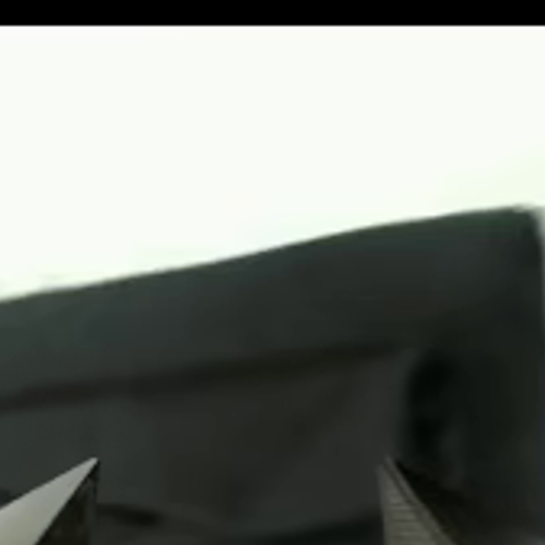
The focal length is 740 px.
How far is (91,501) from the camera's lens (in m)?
0.180

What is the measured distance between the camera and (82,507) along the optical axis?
170mm

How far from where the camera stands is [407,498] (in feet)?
0.556

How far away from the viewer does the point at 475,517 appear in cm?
15.5

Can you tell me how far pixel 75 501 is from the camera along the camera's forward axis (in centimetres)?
16.4

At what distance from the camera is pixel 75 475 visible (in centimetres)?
17.4

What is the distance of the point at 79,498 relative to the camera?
0.166 meters

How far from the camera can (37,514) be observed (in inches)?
5.83

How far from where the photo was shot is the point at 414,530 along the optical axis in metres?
0.166
